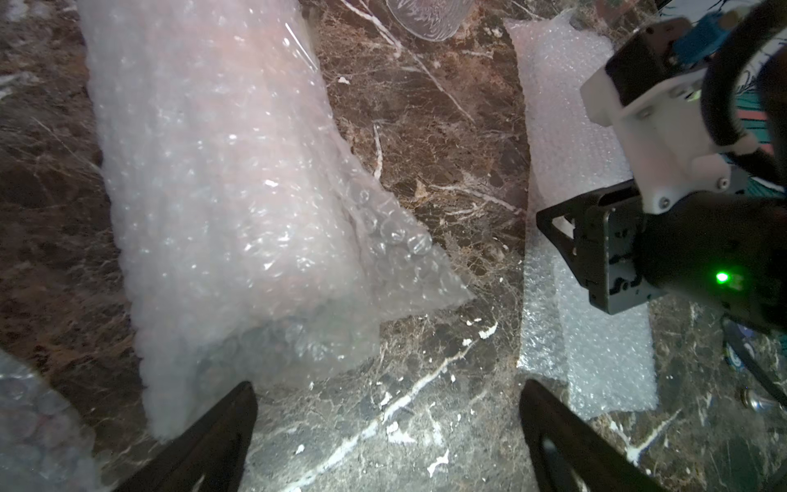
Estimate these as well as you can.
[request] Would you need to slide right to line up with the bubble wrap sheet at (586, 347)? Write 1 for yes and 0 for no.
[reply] 1
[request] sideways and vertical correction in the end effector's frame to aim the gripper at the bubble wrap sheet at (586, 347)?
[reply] Move the gripper 18.9 centimetres right and 11.5 centimetres down.
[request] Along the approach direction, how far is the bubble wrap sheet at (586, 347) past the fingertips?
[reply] It's 12.6 centimetres.
